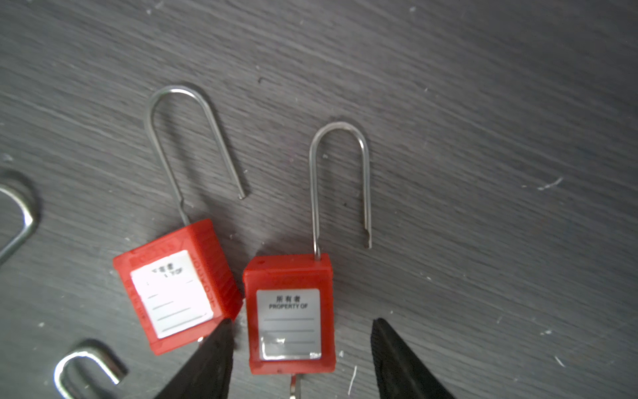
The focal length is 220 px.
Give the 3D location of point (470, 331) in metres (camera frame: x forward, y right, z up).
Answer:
(0.118, 0.087, -0.064)

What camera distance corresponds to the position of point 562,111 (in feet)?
0.344

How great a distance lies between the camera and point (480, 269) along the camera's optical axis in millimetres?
114

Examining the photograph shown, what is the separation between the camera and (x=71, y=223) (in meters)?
0.115

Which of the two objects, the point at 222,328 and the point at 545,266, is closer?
the point at 222,328

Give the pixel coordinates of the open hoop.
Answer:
[340, 138]

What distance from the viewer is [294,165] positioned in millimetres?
110

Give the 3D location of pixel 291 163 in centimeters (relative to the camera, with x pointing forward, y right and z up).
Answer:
(11.0, -0.7, 1.7)

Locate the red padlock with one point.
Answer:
(289, 276)

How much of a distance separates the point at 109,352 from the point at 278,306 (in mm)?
107

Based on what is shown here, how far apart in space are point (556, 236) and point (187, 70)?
0.195 m

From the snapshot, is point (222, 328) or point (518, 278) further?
point (518, 278)

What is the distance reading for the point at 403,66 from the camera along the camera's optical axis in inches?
4.09

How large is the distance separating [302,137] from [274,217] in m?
0.039

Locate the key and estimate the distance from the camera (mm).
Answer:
(294,386), 120 mm

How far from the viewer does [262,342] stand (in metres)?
0.097

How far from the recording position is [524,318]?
11.6cm

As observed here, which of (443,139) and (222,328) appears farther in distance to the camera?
(443,139)

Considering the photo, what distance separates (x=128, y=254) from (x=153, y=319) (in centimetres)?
2.9

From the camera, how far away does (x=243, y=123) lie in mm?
108
